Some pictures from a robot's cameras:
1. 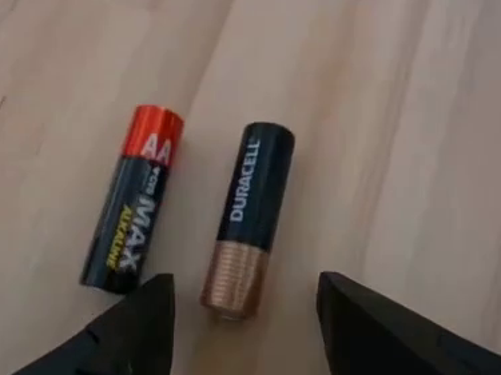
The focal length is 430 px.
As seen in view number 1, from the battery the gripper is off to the right.
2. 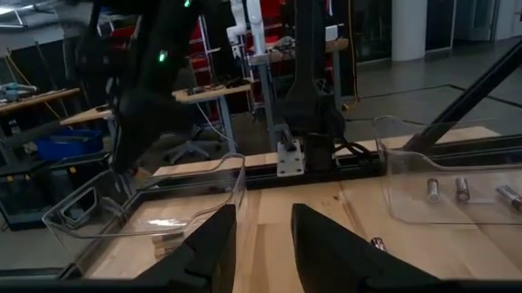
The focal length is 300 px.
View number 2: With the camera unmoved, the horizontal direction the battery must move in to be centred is left.
